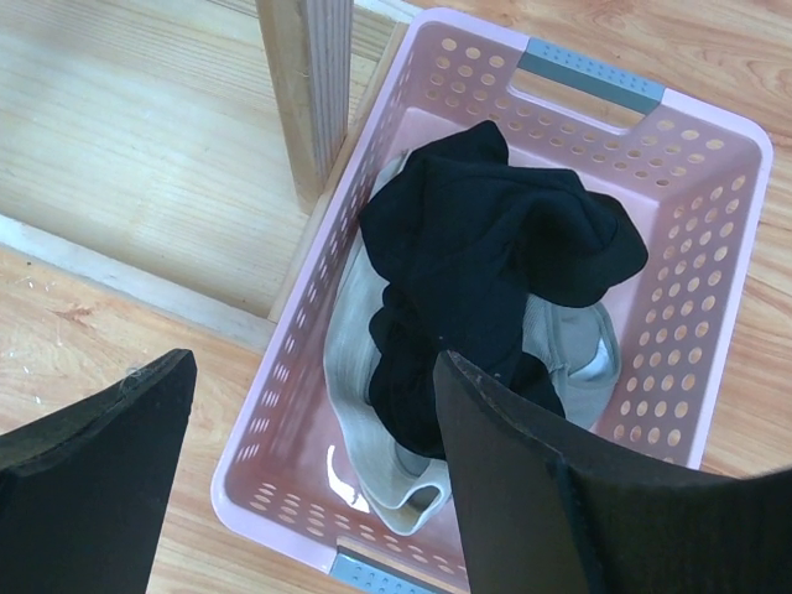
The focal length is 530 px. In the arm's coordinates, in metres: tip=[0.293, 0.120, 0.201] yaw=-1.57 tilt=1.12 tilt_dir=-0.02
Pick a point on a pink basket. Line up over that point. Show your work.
Pink basket: at (681, 166)
Going straight down, the gripper lands at: (317, 399)
Error right in the image ≈ 0.222 m
Error up in the image ≈ 0.139 m
Image right, in the arm's axes = (cos(yaw), sin(yaw)) = (cos(-1.57), sin(-1.57)) = (0.001, -1.000)
Image up, in the arm's axes = (-sin(yaw), cos(yaw)) = (1.000, 0.001)
Move = error right · image right + error up · image up = 0.222 · (0.001, -1.000) + 0.139 · (1.000, 0.001) = (0.139, -0.222) m
Target = tip + move = (0.293, 0.120) + (0.139, -0.222) = (0.432, -0.102) m
Distance to move = √(0.139² + (-0.222)²) = 0.262 m
Lined up already (within 0.02 m)? 0.262 ≥ 0.02, so no
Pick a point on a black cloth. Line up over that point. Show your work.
Black cloth: at (488, 232)
Going straight down, the gripper lands at: (317, 399)
Error right in the image ≈ 0.070 m
Error up in the image ≈ 0.062 m
Image right, in the arm's axes = (cos(yaw), sin(yaw)) = (cos(-1.57), sin(-1.57)) = (0.001, -1.000)
Image up, in the arm's axes = (-sin(yaw), cos(yaw)) = (1.000, 0.001)
Move = error right · image right + error up · image up = 0.070 · (0.001, -1.000) + 0.062 · (1.000, 0.001) = (0.062, -0.070) m
Target = tip + move = (0.293, 0.120) + (0.062, -0.070) = (0.355, 0.050) m
Distance to move = √(0.062² + (-0.070)²) = 0.094 m
Lined up already (within 0.02 m)? 0.094 ≥ 0.02, so no
